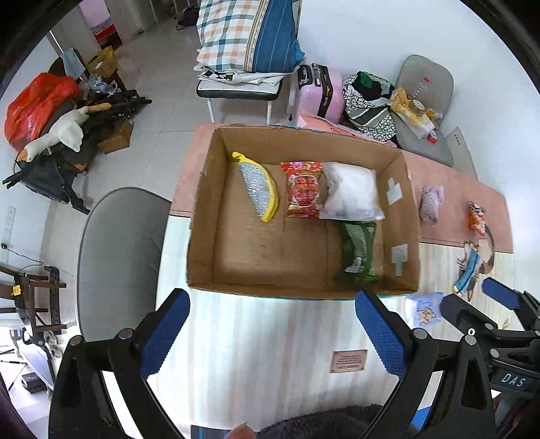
If you flipped this picture across its horizontal axis, on which side of the yellow-edged silver pouch would the pale blue tissue pack be: right or left?
A. right
B. left
A

If I tell someone standing where the camera is to look right of the green packet located at 358,250 to find the yellow-edged silver pouch, is that correct advice?
A. yes
B. no
B

Suppose a robot drags the pale blue tissue pack a little to the left. Relative to the image, is that away from the centre or toward the centre?
A. toward the centre
B. away from the centre
A

To push the green packet located at 358,250 off the nearer of the photo's left and right edges, which side of it do I poke, left or right?
A. right
B. left
B

